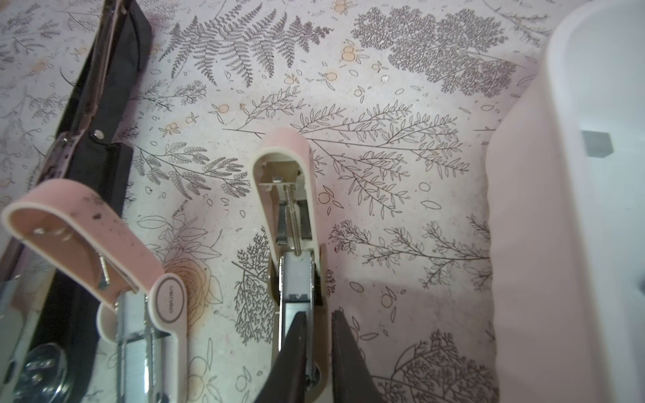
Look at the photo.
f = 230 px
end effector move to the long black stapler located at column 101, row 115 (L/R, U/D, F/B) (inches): 5.8 left / 2.5 up / 4.0 forward
